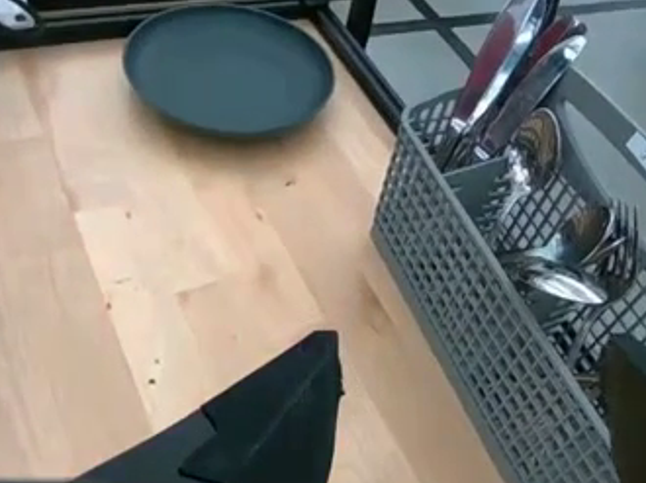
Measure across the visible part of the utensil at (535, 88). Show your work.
True span ≈ 10.6 cm
Edges: (476, 154), (581, 38)
Span in the image = √((581 - 476)² + (154 - 38)²) = 156 px
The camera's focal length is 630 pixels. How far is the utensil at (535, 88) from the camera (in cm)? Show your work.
Depth = focal length × true span / span in the image = 630 × 10.6 / 156 = 42.8 cm
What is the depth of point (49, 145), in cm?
52.1
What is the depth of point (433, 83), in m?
2.108
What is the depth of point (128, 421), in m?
0.400
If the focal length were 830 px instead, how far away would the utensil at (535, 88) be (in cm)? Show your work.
Depth = focal length × true span / span in the image = 830 × 10.6 / 156 = 56.4 cm
